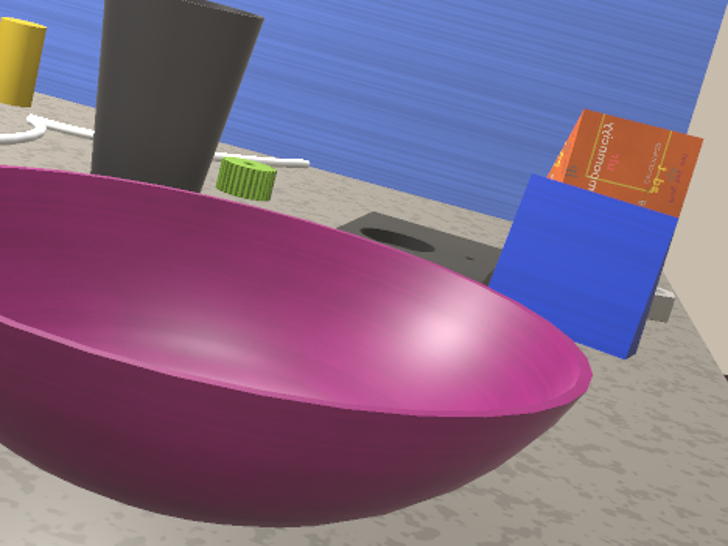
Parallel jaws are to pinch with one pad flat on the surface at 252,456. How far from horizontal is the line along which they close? 33°
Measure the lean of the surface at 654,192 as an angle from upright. 0°
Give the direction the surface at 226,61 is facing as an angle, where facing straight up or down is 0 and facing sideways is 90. 83°
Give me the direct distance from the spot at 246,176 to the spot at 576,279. 21.0 centimetres
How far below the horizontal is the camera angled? 12°
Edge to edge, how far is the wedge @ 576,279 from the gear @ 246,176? 16.6 centimetres
